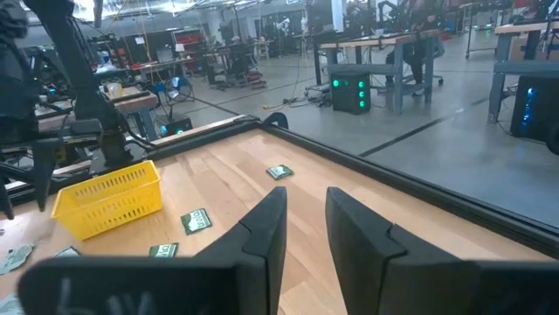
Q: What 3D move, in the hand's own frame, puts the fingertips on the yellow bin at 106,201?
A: left: 27.0 centimeters; down: 15.5 centimeters; forward: 27.2 centimeters
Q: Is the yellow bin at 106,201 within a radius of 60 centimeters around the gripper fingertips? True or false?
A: true
